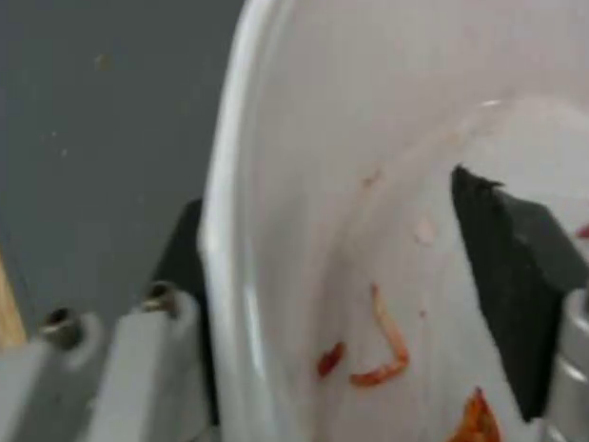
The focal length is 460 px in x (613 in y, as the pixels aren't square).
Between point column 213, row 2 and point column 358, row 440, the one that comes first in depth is point column 358, row 440.
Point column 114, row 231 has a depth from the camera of 181 millimeters.
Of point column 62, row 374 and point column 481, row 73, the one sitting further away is point column 481, row 73.
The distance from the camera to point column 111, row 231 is 181 millimeters.
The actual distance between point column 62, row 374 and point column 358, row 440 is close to 97 millimeters.
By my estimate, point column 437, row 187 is 177 millimeters from the camera.
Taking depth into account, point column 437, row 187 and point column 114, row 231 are 124 millimeters apart.
